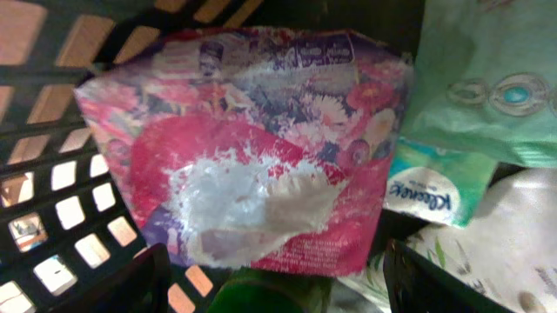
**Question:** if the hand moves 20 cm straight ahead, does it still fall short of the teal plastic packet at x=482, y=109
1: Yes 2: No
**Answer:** 2

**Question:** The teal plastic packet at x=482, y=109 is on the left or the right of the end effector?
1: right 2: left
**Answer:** 1

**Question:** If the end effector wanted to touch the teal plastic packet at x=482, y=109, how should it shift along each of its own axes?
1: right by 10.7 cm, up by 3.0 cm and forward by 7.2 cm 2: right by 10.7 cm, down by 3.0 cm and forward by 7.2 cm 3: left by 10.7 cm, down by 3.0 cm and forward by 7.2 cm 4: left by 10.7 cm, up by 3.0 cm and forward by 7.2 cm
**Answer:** 1

